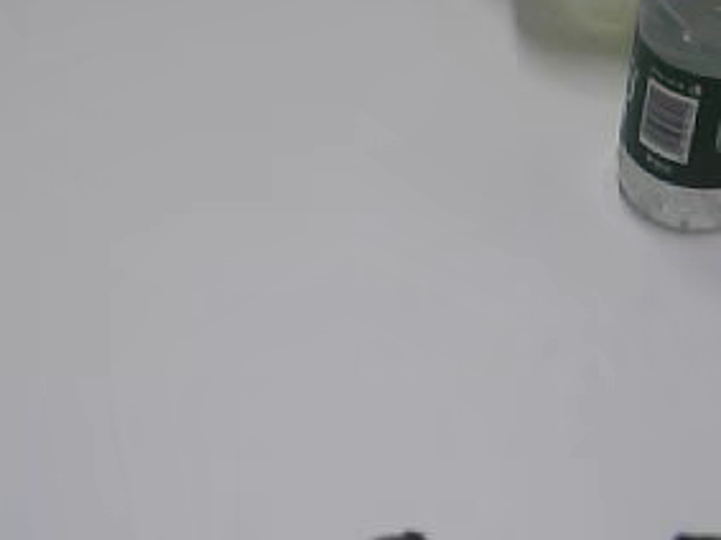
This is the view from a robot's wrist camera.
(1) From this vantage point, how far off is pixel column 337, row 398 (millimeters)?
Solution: 425 millimeters
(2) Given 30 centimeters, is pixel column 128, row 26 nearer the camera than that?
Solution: nope
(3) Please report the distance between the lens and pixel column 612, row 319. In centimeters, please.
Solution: 44.0 centimeters
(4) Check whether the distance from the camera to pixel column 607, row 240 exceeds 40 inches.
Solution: nope
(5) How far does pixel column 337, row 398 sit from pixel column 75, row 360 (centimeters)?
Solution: 9.1 centimeters
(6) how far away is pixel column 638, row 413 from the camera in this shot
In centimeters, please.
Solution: 41.2 centimeters
